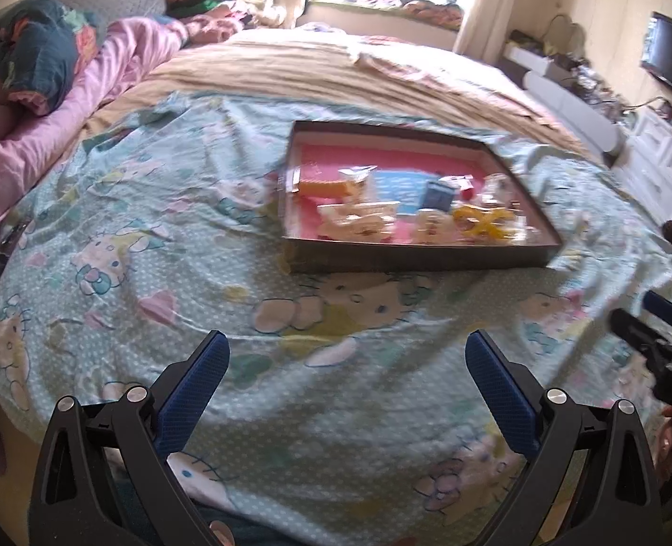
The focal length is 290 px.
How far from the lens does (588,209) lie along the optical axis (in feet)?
1.21

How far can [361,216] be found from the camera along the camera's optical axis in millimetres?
245

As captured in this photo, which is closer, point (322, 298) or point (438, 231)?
point (322, 298)

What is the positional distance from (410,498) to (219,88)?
750mm

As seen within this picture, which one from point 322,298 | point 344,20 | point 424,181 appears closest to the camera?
point 322,298

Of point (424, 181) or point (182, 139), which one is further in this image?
point (182, 139)

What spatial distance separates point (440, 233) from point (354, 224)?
0.08m

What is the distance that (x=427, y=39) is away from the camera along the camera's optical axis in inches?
78.82

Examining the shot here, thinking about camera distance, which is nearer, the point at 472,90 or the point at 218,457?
the point at 218,457

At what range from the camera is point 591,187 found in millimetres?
440

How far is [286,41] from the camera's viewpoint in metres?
0.97

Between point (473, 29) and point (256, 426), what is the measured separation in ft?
10.11

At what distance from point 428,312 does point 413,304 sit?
0.01 metres

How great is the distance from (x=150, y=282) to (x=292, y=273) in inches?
4.86

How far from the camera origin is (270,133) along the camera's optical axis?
0.39 meters

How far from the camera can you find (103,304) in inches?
7.43

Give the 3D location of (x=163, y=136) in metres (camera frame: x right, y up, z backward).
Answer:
(-0.290, 0.222, -0.384)

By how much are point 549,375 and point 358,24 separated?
299.2 centimetres

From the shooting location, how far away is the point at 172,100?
17.48 inches

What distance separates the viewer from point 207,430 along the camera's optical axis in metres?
0.15

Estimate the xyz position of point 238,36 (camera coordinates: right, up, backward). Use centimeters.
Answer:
(-53.4, 123.8, -110.3)

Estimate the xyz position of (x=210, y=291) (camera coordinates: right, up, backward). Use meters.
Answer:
(-0.099, -0.016, -0.215)

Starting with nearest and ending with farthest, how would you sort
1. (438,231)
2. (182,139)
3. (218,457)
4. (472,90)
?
(218,457) → (438,231) → (182,139) → (472,90)
